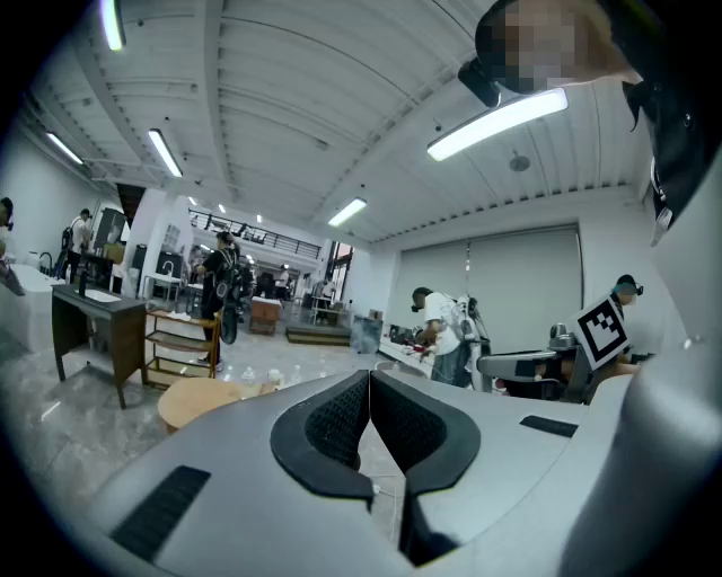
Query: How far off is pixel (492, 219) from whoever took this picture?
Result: 217 centimeters.
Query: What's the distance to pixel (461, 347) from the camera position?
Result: 125 centimeters or so.
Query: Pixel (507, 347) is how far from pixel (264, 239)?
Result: About 644 centimeters, straight-line.
